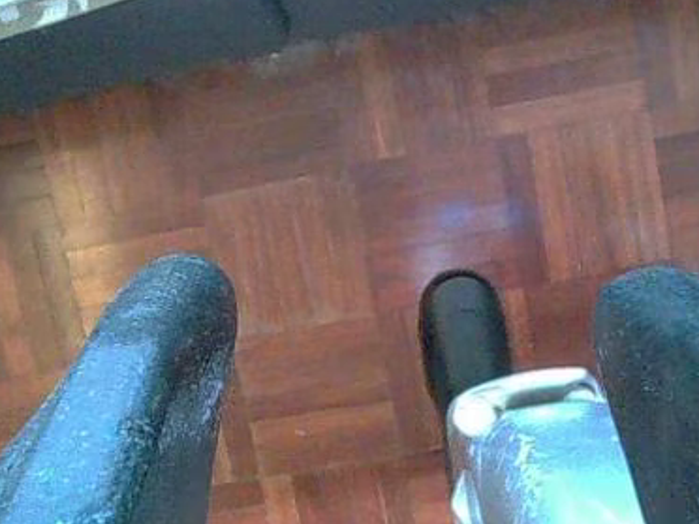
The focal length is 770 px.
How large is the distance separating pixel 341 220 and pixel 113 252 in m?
0.202

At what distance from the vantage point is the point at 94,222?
663mm

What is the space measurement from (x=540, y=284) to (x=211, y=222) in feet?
0.950

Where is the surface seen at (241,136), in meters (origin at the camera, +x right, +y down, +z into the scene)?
(-0.094, -0.109, 0.650)

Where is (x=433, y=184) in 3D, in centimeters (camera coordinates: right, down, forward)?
(7.0, -6.7, 64.7)

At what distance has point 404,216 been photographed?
649mm

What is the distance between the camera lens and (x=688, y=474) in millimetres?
77

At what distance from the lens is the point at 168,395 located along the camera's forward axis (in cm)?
6.9

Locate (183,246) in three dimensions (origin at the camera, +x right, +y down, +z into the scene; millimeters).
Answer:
(-146, -14, 662)

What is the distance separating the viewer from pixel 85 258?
2.187 feet

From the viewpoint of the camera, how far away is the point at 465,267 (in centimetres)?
65.2

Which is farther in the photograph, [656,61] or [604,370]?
[656,61]

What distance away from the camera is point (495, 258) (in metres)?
0.649

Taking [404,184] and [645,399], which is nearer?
[645,399]

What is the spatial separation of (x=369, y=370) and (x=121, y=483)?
60.8 cm

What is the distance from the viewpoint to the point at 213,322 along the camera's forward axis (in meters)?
0.089

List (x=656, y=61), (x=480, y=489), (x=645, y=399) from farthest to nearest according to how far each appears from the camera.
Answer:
(x=656, y=61) > (x=480, y=489) > (x=645, y=399)

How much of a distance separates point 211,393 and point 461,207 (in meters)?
0.575

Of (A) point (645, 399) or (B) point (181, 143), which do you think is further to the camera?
(B) point (181, 143)

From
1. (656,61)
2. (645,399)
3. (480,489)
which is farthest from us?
(656,61)

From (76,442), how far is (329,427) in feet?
2.033

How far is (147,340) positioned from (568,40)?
0.625m

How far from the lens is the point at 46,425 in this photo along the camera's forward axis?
0.217 ft
